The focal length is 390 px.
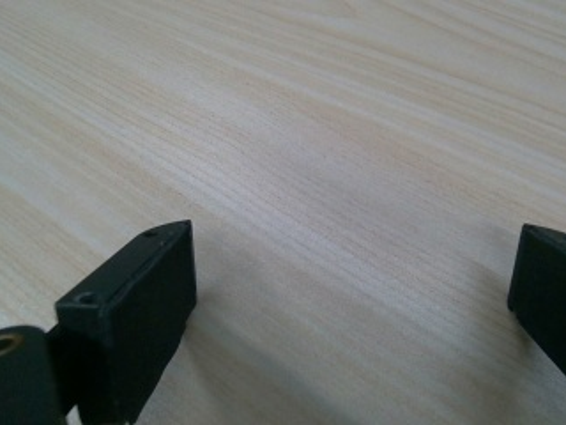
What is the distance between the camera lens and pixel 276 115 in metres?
0.133

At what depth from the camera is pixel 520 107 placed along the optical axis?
0.128 metres

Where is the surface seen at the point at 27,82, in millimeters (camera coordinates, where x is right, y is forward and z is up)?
(-94, 150, 48)

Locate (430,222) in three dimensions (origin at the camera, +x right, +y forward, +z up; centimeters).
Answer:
(4.4, 11.0, -0.3)

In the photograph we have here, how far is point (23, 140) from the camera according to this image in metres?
0.136

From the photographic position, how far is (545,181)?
11.3 cm

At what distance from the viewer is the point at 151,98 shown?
0.141m

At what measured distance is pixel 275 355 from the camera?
97 millimetres

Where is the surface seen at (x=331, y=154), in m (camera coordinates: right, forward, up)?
(0.016, 0.124, 0.019)

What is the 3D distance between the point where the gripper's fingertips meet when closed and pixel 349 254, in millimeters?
7

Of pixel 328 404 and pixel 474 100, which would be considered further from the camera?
pixel 474 100

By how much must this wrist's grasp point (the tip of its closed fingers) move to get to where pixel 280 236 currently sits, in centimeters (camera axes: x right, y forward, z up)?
(-1.9, 0.1, 0.0)

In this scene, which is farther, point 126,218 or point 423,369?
point 126,218

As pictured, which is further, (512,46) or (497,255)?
(512,46)

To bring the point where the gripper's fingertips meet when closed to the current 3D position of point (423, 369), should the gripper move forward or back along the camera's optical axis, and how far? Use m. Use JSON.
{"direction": "back", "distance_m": 0.019}

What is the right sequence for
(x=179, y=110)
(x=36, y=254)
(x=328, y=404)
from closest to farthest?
1. (x=328, y=404)
2. (x=36, y=254)
3. (x=179, y=110)

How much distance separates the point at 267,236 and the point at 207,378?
0.040 meters

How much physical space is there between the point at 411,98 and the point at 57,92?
0.420ft

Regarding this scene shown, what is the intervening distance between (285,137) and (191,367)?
0.075 metres

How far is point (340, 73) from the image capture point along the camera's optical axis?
0.141 metres

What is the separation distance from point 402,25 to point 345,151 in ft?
0.224

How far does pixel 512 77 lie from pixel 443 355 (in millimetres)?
105

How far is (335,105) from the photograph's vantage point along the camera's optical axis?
13.4 cm

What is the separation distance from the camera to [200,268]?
0.361ft

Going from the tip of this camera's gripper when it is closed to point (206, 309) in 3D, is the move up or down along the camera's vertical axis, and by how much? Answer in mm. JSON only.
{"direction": "down", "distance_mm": 19}

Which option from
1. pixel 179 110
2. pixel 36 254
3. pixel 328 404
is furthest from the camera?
pixel 179 110
